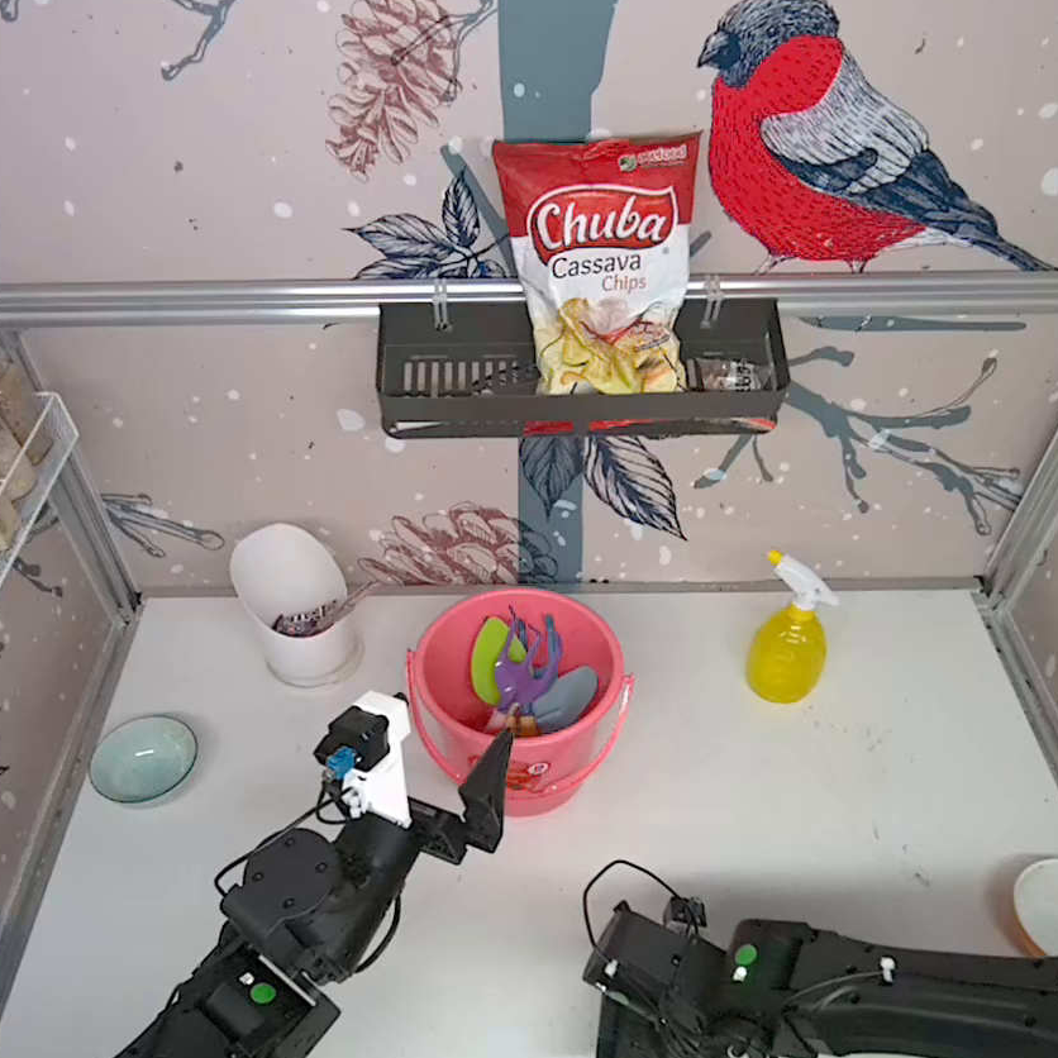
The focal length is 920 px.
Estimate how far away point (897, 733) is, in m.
1.084
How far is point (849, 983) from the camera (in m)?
0.550
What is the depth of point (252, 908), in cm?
53.7
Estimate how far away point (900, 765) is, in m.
1.060
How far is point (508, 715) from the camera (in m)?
0.990
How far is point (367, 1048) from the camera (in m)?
0.861
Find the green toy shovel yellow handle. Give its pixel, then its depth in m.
(484, 656), 0.998 m
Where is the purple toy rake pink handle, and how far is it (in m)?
(532, 656), 0.979 m
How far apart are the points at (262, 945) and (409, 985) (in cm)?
41.6
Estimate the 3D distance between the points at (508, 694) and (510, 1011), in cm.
32.0
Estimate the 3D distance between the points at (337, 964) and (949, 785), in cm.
74.8
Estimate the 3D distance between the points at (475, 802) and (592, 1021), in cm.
35.9
